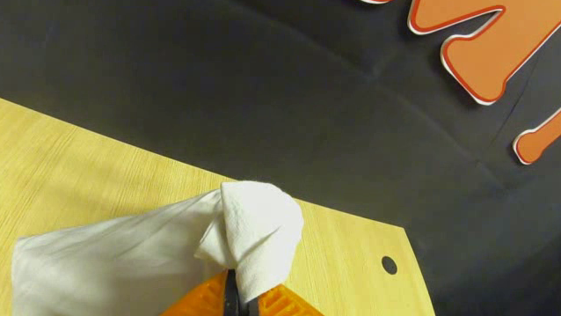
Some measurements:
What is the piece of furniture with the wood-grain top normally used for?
It is used as a flat surface for putting things on or working at.
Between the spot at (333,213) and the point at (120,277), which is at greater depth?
the spot at (333,213)
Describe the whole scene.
A piece of white fabric lies on a light wood-grain table, with part of it bunched up at the tips of an orange gripper. Behind the table is a dark backdrop with orange, white-edged shapes in the upper right. A dark round spot is visible near the table's right end.
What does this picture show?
An orange gripper is at a bunched-up piece of white fabric on a light wooden table in front of a dark backdrop.
